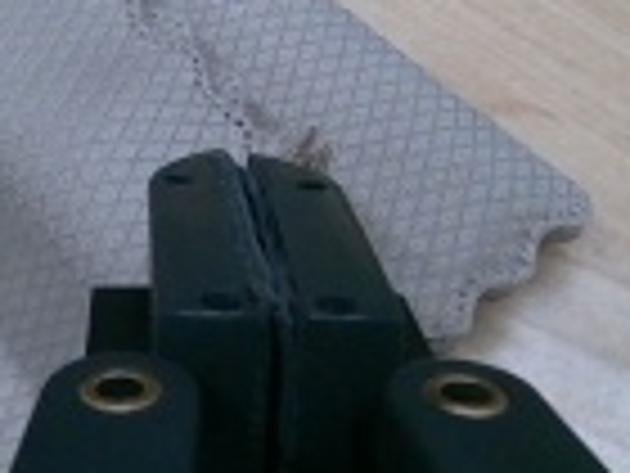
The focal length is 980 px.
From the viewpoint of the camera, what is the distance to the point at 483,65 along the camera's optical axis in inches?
6.89

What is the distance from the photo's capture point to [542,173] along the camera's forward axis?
15.4 cm

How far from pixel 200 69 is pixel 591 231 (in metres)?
0.070

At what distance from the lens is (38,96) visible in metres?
0.119

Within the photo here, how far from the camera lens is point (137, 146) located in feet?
0.370

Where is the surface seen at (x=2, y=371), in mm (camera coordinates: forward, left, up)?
(123, 41, -18)

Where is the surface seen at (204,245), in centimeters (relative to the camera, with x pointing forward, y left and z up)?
(8.3, 1.0, -0.1)

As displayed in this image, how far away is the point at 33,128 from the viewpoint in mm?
117

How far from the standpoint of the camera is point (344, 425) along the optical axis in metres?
0.077

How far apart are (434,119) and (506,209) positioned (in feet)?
0.051

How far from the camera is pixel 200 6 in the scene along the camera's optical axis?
0.463ft

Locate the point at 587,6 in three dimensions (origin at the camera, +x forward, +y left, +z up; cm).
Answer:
(18.2, -4.7, 4.1)

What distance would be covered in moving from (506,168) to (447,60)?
0.042 metres

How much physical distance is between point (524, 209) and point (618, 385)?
0.092 feet

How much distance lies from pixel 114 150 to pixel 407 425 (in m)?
0.057

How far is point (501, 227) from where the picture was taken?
5.40 inches

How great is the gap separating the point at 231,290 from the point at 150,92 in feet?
0.155

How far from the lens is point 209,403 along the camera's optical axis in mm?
76
